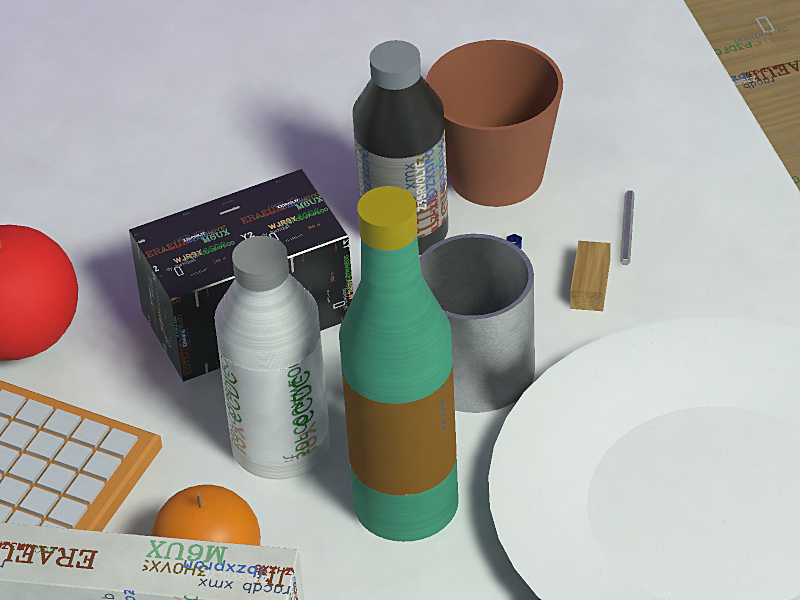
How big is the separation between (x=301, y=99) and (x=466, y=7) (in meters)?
0.143

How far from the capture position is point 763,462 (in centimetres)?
153.2

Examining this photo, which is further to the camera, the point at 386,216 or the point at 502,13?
the point at 502,13

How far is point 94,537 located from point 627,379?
0.348 m

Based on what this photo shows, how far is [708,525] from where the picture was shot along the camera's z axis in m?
1.501

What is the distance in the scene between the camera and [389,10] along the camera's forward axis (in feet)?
6.030

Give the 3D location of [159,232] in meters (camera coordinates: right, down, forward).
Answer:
(-0.143, -0.040, 1.591)

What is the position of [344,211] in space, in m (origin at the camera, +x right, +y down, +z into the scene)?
(-0.035, -0.056, 1.699)

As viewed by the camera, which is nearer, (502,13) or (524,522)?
(524,522)

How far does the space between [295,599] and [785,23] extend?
191.3 centimetres

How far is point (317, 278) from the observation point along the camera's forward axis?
1.594 meters

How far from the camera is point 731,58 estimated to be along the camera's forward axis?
3.128 metres

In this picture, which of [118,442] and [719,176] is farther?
[719,176]

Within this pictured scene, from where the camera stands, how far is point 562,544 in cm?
148.8

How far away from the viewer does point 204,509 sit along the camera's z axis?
1457mm

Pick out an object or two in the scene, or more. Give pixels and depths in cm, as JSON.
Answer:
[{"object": "bottle", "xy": [398, 380], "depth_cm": 141.3}]

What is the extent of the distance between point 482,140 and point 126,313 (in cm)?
24.2

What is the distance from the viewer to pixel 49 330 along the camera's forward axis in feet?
5.202
